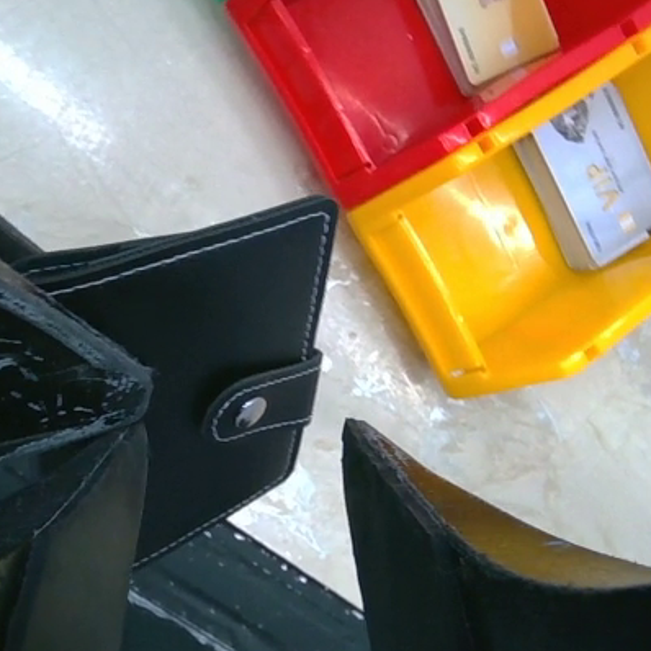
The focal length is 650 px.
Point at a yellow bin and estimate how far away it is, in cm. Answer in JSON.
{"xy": [460, 242], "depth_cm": 37.2}
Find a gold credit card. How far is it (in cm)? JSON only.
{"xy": [483, 4], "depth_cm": 33.7}
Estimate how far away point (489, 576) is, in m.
0.060
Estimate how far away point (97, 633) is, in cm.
10.1
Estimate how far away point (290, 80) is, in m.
0.317
